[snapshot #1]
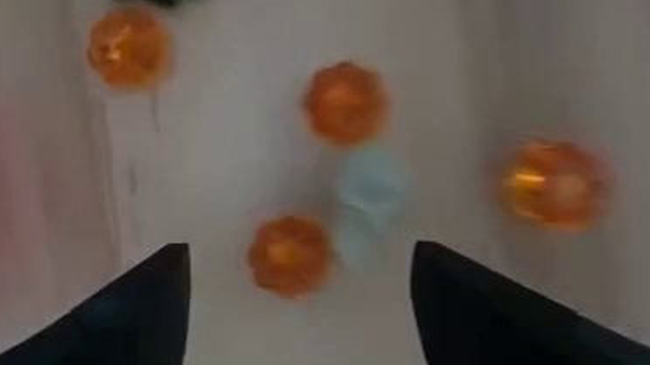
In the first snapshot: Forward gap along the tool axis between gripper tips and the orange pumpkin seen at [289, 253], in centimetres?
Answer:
5.1
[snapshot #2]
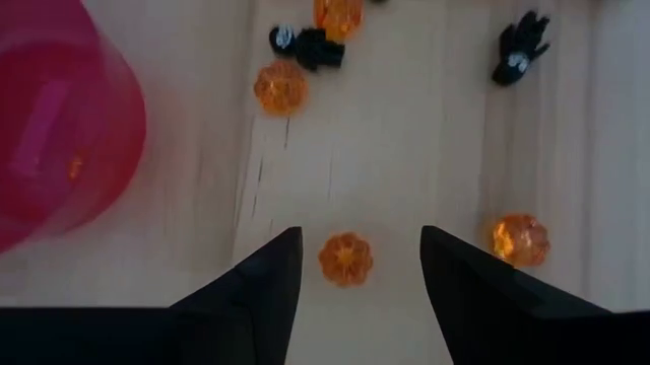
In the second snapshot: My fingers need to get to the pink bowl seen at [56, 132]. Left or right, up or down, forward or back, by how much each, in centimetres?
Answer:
left by 13.7, up by 2.5, forward by 5.6
